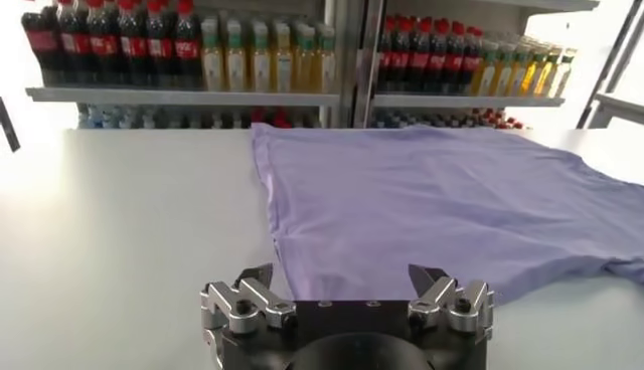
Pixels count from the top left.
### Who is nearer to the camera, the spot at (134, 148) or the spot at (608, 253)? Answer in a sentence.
Between the spot at (134, 148) and the spot at (608, 253), the one that comes first in depth is the spot at (608, 253).

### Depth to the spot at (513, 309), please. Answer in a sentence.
In camera coordinates, the spot at (513, 309) has a depth of 27.6 cm.

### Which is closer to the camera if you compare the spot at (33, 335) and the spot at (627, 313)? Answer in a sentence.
Of the two, the spot at (33, 335) and the spot at (627, 313), the one nearest the camera is the spot at (33, 335).

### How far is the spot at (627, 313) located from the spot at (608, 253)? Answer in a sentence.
Measured in 3D, the distance from the spot at (627, 313) to the spot at (608, 253) is 8.3 cm.

